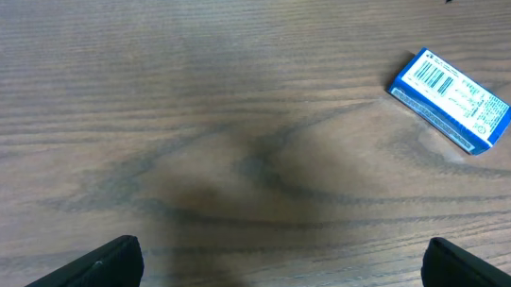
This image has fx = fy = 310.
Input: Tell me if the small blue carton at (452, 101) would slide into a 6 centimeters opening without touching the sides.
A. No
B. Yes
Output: B. Yes
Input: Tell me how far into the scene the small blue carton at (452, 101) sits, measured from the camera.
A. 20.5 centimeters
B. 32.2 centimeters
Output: A. 20.5 centimeters
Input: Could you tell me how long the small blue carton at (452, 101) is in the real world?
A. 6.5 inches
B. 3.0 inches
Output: B. 3.0 inches
